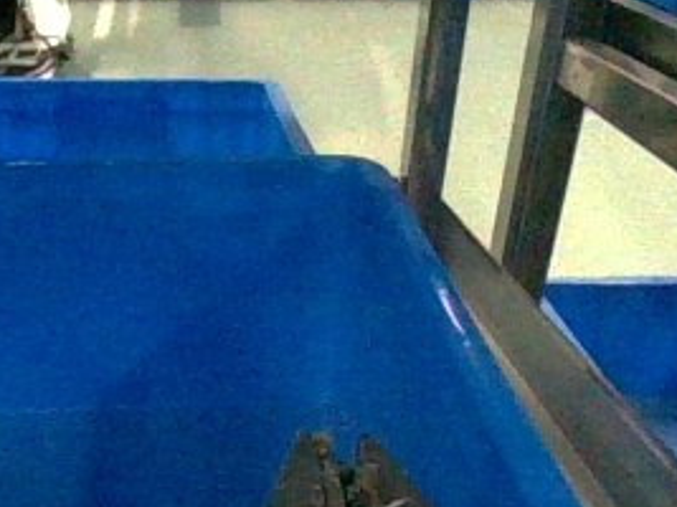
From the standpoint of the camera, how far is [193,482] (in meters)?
0.569

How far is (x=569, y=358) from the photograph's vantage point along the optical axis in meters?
0.707

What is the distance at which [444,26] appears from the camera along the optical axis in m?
0.980

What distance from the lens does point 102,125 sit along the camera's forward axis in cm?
99.4

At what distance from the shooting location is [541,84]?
973 mm

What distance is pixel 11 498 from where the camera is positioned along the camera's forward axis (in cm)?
54.4

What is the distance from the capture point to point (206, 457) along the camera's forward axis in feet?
1.931

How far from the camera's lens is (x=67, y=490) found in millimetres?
553

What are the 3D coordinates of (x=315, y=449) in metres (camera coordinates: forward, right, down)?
(0.095, -0.002, 0.018)

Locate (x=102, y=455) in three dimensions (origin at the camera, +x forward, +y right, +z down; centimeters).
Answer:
(58.3, -13.9, 11.8)

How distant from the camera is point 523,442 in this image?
33.8 centimetres
